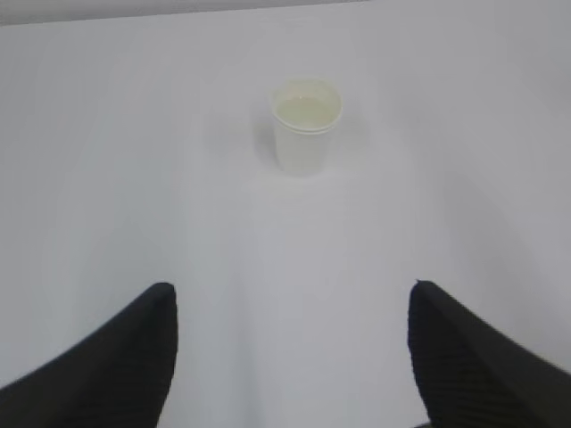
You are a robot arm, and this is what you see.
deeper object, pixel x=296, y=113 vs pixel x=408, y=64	Pixel x=408, y=64.
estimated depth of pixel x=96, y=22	609 mm.
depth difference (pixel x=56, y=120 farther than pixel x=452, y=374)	416 mm.
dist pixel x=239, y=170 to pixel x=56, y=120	223 mm.
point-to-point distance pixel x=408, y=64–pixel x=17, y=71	494 mm.
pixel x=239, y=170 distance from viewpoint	473 mm.
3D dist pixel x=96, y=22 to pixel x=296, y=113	350 mm.
